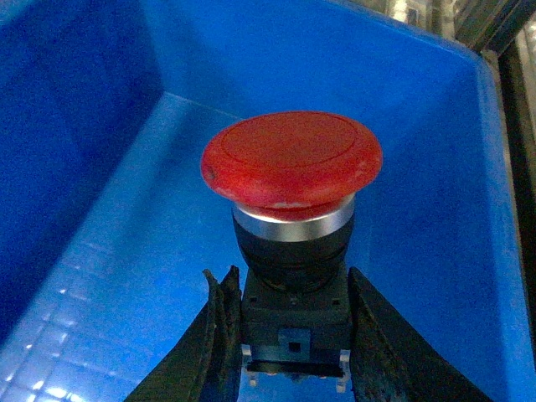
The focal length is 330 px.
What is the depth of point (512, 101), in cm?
57.0
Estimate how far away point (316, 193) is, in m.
0.064
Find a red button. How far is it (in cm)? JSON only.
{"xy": [291, 160], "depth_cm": 6.9}
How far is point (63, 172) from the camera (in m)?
0.293
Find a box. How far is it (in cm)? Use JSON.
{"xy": [435, 126], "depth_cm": 29.9}
